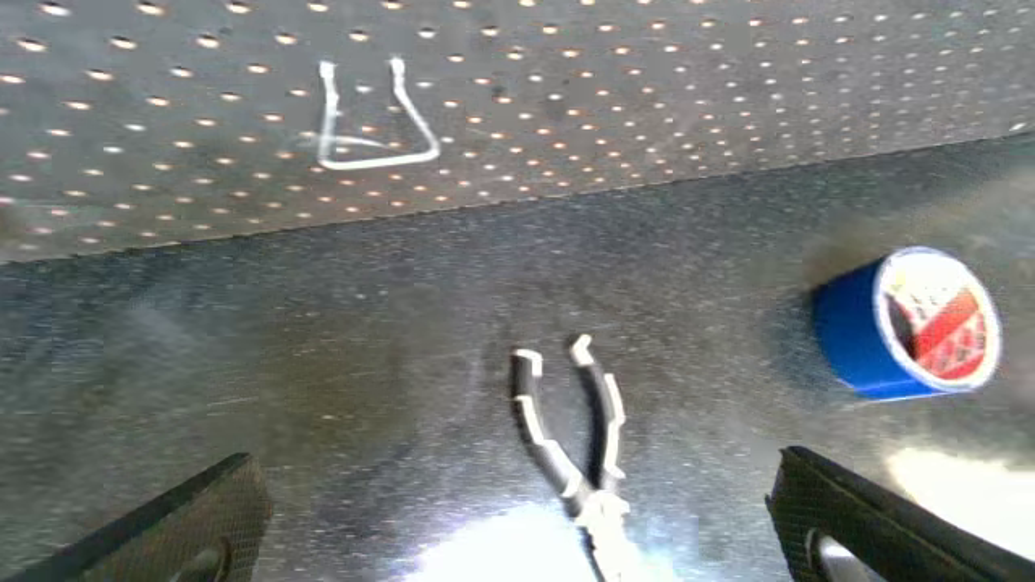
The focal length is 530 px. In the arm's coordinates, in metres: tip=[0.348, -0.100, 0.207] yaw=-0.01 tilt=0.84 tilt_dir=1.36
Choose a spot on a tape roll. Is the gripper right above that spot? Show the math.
Tape roll: pixel (908, 320)
Where the gripper would land: (428, 483)
Offset right in the image ≈ 0.320 m
Offset up in the image ≈ 0.117 m
Image right, in the arm's axes = (cos(yaw), sin(yaw)) = (cos(-0.01), sin(-0.01)) = (1.000, -0.010)
Image up, in the arm's axes = (-sin(yaw), cos(yaw)) = (0.010, 1.000)
Move = offset right × image right + offset up × image up = 0.320 × (1.000, -0.010) + 0.117 × (0.010, 1.000) = (0.321, 0.114) m
Target = tip + move = (0.348, -0.100) + (0.321, 0.114) = (0.669, 0.014) m
Distance to move = √(0.321² + 0.114²) = 0.341 m
Lined up (within 0.02 m)? 0.341 ≥ 0.02, so no
